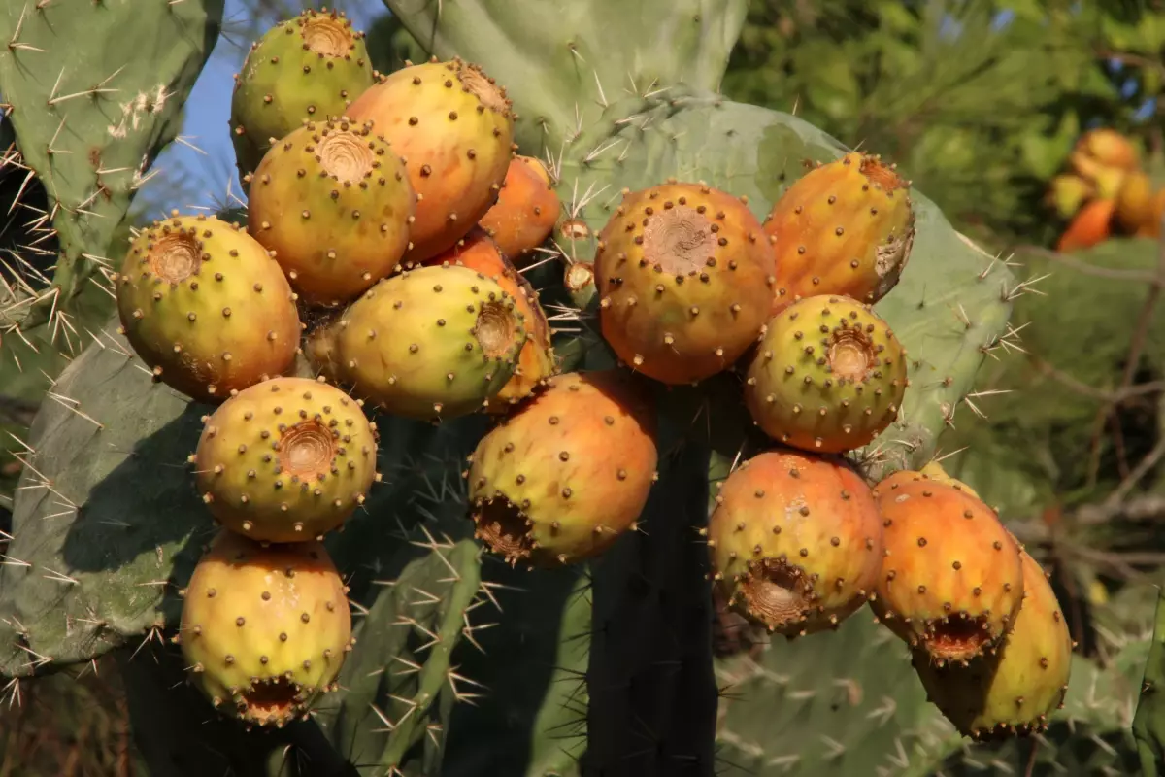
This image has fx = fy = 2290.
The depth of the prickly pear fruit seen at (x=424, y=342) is 27.6 in.
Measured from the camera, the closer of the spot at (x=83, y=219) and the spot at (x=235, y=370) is the spot at (x=235, y=370).
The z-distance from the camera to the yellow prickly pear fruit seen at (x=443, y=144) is 29.4 in.
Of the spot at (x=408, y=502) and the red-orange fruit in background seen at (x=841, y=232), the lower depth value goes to the red-orange fruit in background seen at (x=841, y=232).
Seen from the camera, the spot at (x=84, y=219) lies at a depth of 35.7 in.
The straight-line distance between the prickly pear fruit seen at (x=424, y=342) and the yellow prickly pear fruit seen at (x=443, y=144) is 3.1 in.
